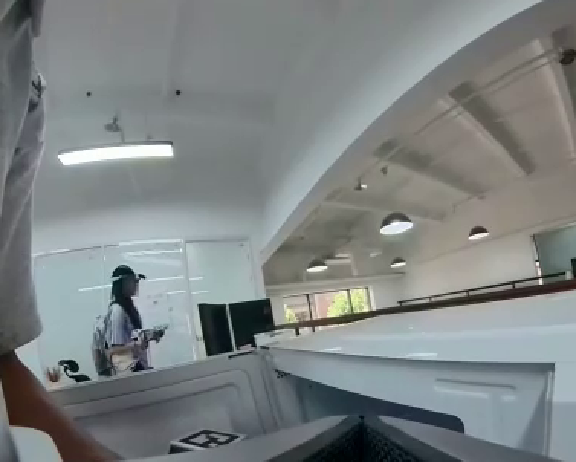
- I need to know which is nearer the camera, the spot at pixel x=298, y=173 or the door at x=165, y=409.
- Should be the door at x=165, y=409.
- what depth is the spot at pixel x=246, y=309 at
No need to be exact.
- About 1.9 meters.
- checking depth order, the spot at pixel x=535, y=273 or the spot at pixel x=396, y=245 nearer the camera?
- The spot at pixel x=535, y=273 is closer to the camera.
